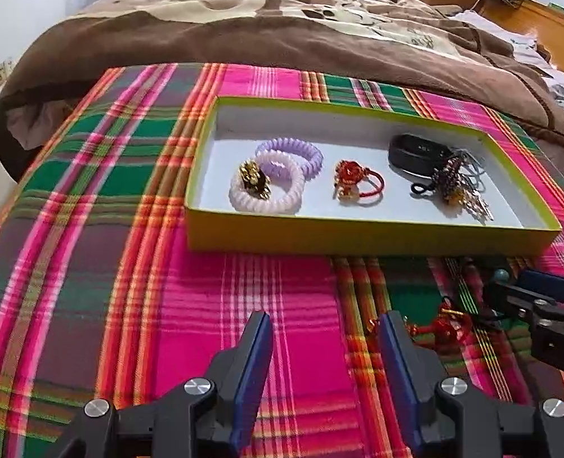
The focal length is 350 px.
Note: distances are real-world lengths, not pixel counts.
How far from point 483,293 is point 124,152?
294 mm

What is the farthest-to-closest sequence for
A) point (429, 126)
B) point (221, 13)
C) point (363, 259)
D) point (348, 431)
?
point (221, 13) → point (429, 126) → point (363, 259) → point (348, 431)

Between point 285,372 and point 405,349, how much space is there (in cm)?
8.4

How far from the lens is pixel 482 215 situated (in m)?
0.260

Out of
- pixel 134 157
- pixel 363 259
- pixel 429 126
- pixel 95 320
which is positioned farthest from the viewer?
pixel 429 126

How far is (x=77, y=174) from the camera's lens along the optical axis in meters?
0.240

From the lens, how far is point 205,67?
0.410 metres

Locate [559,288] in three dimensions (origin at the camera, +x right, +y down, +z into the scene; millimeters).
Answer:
(186, 41, 177)

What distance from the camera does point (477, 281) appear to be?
0.693ft

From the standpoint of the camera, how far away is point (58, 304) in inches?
6.49

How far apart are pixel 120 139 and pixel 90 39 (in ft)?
1.819

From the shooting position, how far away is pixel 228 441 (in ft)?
0.218

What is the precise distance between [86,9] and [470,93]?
1.062 m

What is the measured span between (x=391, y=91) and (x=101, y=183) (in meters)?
0.377

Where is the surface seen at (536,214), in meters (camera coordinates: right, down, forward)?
(0.220, -0.014, 0.243)

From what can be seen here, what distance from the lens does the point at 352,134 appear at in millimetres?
311

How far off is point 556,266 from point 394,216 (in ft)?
0.527

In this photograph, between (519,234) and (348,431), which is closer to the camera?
(348,431)

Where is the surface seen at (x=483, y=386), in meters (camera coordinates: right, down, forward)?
(0.110, 0.090, 0.155)

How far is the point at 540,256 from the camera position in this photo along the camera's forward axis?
0.236 metres

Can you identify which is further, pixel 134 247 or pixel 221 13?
pixel 221 13

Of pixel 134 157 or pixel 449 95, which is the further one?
pixel 449 95

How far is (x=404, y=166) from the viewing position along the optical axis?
0.283 metres
